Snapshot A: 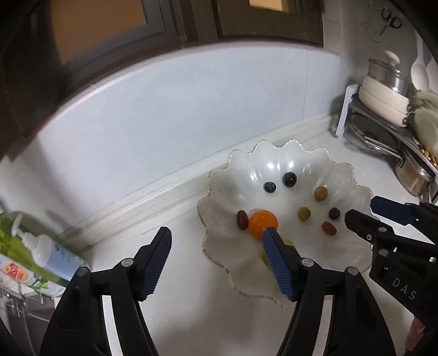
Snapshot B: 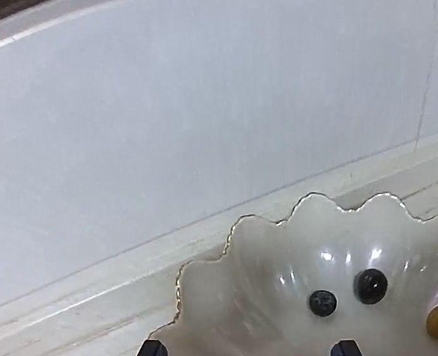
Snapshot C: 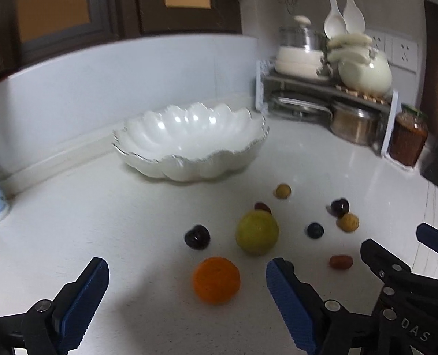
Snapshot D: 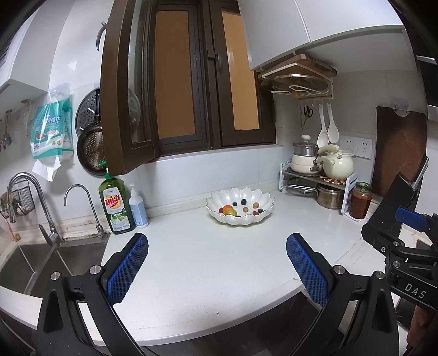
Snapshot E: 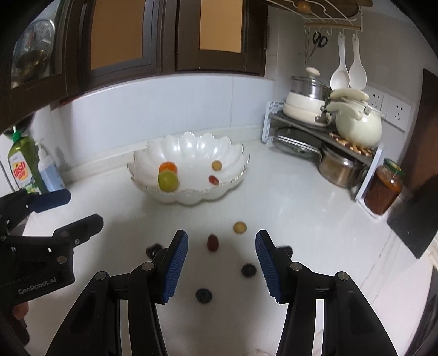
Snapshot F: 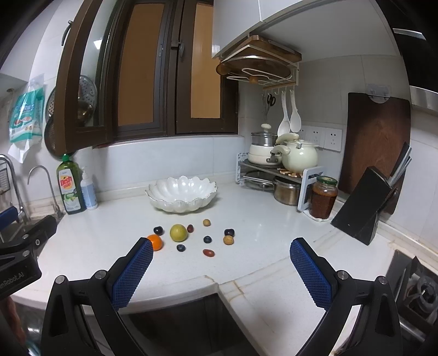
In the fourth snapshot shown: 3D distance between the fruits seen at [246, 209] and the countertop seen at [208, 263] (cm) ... 32.3
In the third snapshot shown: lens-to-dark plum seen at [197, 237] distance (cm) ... 24.1
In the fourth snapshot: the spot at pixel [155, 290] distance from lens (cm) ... 34.5
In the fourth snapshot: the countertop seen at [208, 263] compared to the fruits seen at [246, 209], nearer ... countertop
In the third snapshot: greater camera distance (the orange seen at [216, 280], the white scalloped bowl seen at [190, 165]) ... white scalloped bowl
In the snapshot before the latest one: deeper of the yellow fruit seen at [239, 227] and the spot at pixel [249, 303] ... yellow fruit seen at [239, 227]
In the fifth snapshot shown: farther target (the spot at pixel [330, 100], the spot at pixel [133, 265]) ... spot at pixel [330, 100]
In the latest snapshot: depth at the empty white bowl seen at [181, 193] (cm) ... 74.4
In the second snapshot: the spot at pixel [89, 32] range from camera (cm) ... 21.4
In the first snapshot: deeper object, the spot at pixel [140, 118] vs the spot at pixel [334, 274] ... spot at pixel [140, 118]
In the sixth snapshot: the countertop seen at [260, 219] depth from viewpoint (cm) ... 56.0
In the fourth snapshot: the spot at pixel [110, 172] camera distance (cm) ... 39.7
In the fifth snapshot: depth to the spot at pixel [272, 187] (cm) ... 40.8
